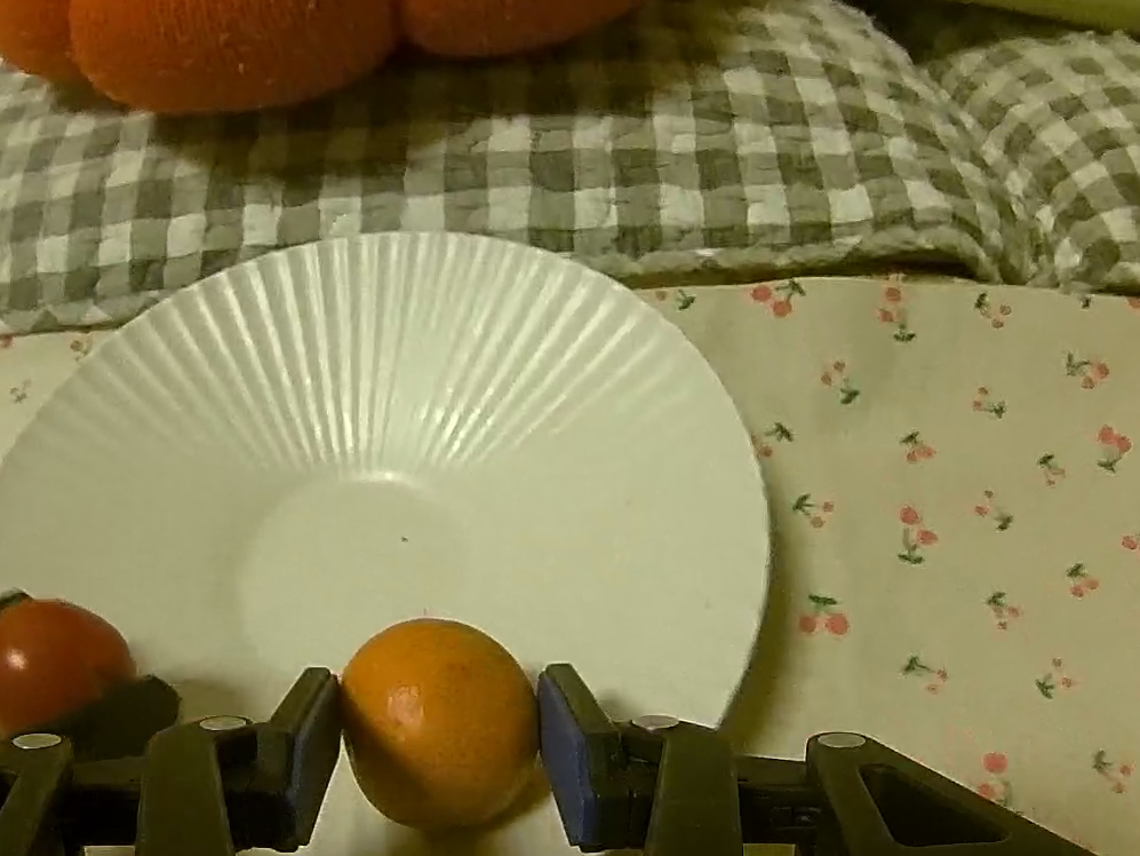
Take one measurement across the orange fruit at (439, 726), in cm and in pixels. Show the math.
Actual size: about 3.6 cm
Opposite edges: (430, 619), (449, 828)
Apparent size = sqrt((449 - 430)^2 + (828 - 619)^2) = 210 px
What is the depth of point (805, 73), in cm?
30.4
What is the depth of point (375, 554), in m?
0.24
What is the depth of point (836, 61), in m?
0.31
